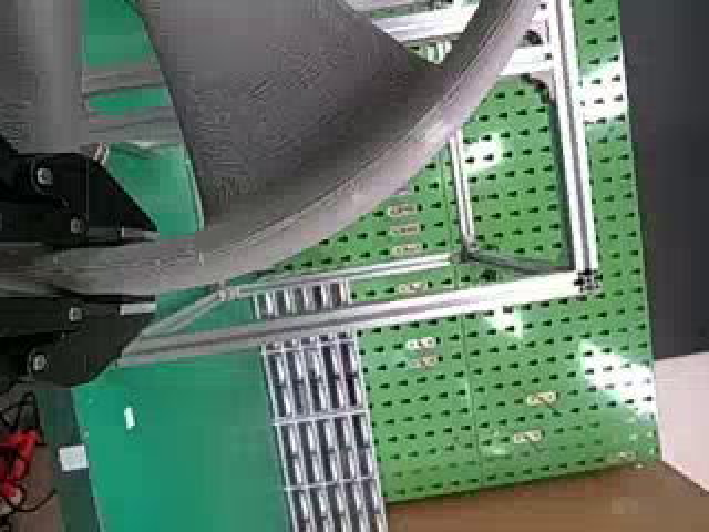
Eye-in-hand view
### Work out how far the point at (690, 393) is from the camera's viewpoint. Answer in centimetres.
140 cm.

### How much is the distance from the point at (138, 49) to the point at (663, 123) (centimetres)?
132 cm.

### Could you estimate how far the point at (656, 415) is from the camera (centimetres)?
131 cm.

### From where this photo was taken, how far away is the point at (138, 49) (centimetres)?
63 cm.

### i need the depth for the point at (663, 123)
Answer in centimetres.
131 cm.

